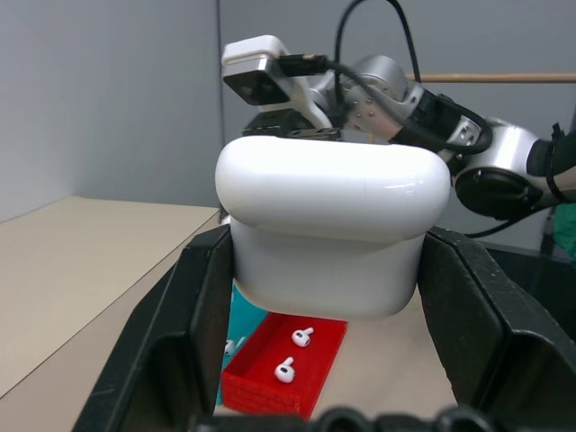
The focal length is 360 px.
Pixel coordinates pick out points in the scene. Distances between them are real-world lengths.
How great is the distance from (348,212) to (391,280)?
0.083 feet

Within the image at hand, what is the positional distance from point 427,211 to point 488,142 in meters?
0.30

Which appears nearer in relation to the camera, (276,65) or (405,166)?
(405,166)

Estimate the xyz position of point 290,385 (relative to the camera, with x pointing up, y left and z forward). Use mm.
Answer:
(-147, -2, 305)

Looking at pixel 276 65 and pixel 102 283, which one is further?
pixel 102 283

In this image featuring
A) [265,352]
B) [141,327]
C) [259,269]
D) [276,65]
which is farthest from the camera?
[265,352]

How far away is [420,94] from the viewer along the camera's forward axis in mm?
318

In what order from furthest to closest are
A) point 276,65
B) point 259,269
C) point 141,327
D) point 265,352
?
point 265,352 > point 276,65 > point 259,269 > point 141,327

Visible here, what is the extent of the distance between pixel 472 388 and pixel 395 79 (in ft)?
0.96

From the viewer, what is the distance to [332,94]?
11.99 inches

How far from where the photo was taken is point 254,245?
9.1 cm

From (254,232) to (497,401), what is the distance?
0.06m

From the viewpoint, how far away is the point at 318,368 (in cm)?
31.9

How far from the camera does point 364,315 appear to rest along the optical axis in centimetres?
9.3

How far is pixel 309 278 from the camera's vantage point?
9.2 centimetres

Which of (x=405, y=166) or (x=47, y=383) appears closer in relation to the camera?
(x=405, y=166)

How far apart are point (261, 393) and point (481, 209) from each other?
276 millimetres

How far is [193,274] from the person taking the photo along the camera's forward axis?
72mm

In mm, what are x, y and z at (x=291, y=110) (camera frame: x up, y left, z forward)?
(83, -2, 274)

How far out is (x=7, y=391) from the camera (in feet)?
0.98

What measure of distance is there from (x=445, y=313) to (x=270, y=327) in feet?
0.97

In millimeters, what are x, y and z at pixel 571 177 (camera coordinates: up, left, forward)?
(34, -242, 298)

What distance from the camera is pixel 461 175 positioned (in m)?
0.35
